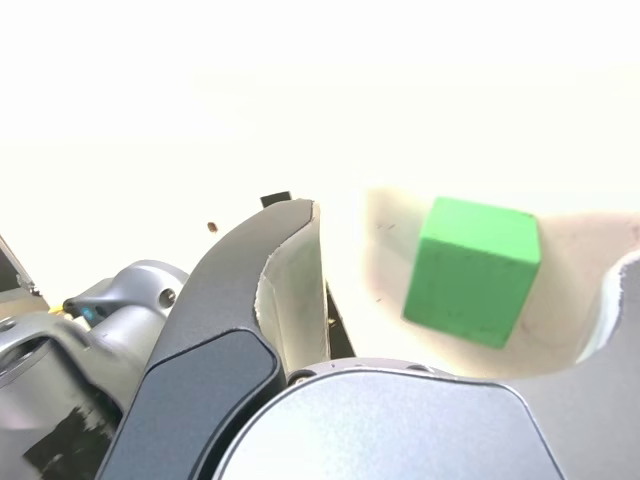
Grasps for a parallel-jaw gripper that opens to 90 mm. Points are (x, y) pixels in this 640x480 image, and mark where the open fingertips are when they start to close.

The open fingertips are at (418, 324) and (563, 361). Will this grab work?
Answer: No

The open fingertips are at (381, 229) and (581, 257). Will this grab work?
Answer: Yes

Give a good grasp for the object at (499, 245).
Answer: [[396, 239], [552, 274]]

